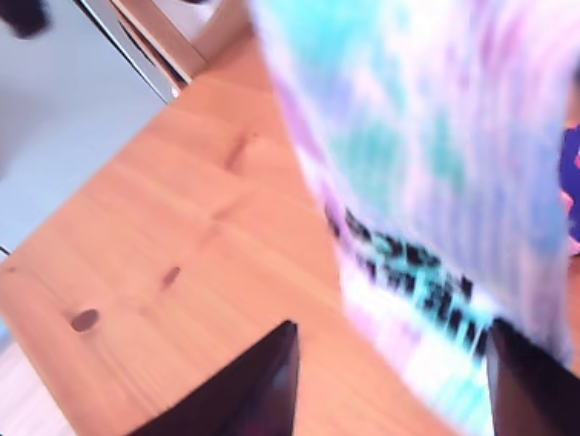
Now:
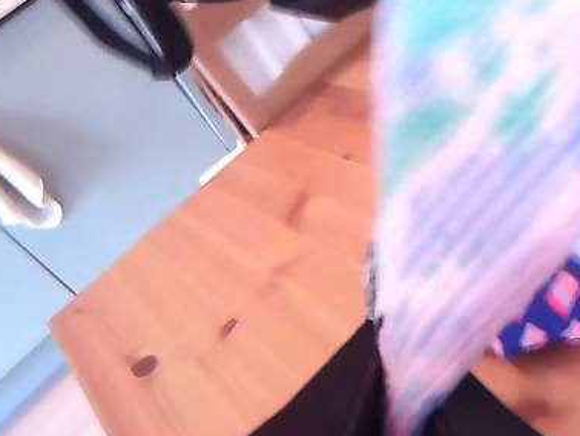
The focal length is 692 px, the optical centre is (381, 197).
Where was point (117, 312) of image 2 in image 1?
[53, 268]
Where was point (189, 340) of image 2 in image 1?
[131, 291]
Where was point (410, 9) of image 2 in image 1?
moved
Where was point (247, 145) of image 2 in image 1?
[182, 91]
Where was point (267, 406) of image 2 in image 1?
[215, 351]
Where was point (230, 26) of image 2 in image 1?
out of view
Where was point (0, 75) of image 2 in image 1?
out of view
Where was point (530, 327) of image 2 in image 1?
hidden
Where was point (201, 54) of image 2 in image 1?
out of view
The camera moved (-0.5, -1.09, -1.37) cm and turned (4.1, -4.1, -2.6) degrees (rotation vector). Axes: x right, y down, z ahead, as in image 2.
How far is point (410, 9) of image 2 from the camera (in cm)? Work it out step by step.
Same point in image 1: it moved, so can't triangulate
Depth by eye ≈ 12.7 cm
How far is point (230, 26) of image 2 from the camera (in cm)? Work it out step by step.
Same point in image 1: out of view, so can't triangulate
Depth by eye ≈ 84.6 cm
